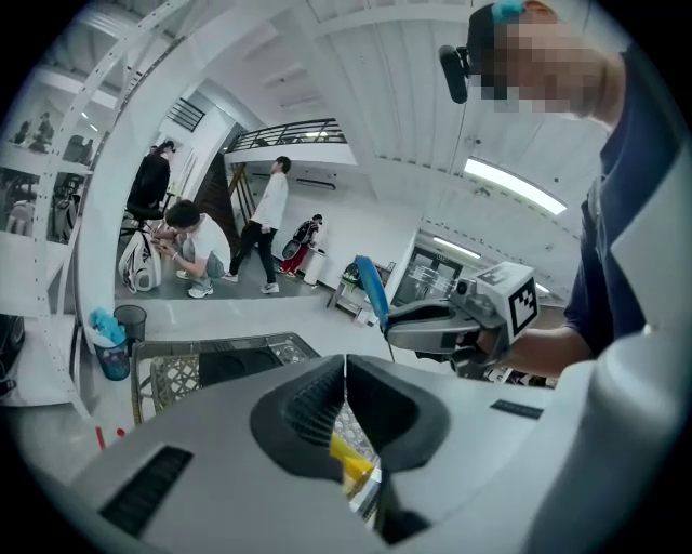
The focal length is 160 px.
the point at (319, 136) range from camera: 9.7 ft
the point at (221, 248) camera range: 4.0 ft
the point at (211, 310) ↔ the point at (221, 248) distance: 1.9 ft
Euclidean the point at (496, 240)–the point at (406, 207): 7.3 ft
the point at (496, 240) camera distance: 9.2 ft
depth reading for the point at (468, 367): 0.5 ft
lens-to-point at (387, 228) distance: 11.3 ft
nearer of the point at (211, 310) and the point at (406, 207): the point at (211, 310)
